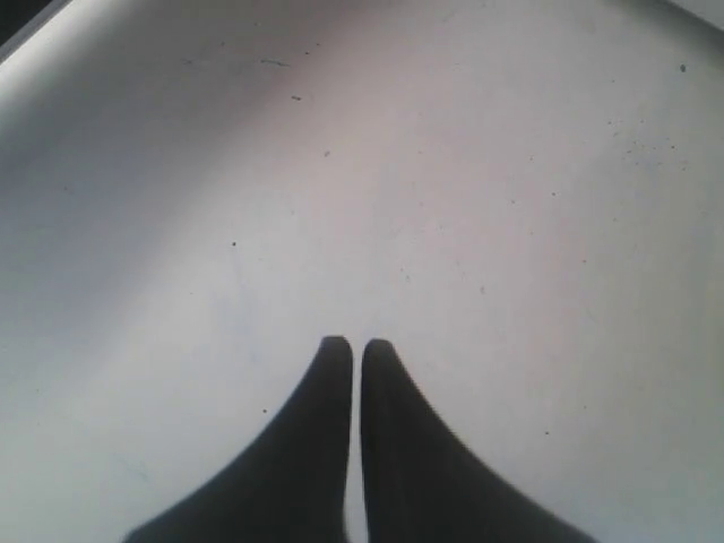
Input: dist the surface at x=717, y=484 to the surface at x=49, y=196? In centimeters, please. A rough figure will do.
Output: 29 centimeters.
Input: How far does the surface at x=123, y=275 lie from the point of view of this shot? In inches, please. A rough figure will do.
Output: 9 inches.
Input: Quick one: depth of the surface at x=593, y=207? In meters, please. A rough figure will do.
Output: 0.24 meters.
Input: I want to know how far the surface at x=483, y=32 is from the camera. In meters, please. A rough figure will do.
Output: 0.29 meters.
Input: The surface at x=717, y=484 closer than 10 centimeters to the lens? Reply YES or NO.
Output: NO.
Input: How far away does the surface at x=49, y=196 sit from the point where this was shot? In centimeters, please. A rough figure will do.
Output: 26 centimeters.
